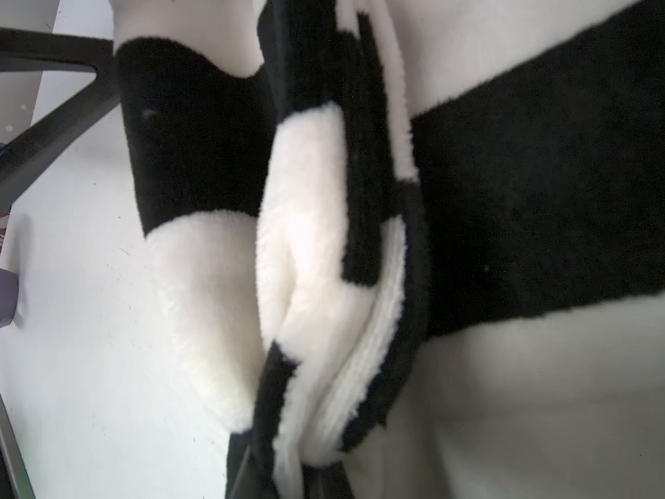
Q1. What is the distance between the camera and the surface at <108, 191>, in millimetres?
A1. 255 millimetres or so.

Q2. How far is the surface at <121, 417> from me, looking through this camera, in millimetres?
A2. About 205 millimetres from the camera.

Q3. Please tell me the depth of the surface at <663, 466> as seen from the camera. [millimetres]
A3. Depth: 79 millimetres.

